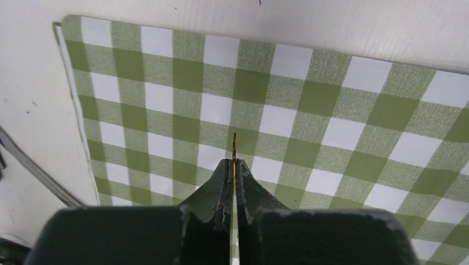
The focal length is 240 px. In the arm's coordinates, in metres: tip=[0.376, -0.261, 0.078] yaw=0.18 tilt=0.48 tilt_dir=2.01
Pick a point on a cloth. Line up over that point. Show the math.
Cloth: pixel (349, 123)
Spot straight below the gripper: (245, 131)
Offset right in the picture ≈ 0.077 m
Offset up in the picture ≈ 0.014 m
Picture right, in the arm's axes = (cos(yaw), sin(yaw)) = (cos(0.18), sin(0.18)) = (0.984, 0.179)
Picture up, in the arm's axes = (-sin(yaw), cos(yaw)) = (-0.179, 0.984)
Move = offset right * picture right + offset up * picture up = 0.077 * (0.984, 0.179) + 0.014 * (-0.179, 0.984) = (0.073, 0.028) m
Target = tip + move = (0.376, -0.261) + (0.073, 0.028) = (0.449, -0.233) m
Distance to move = sqrt(0.073^2 + 0.028^2) = 0.078 m
Already lined up (within 0.02 m)? 0.078 >= 0.02, so no
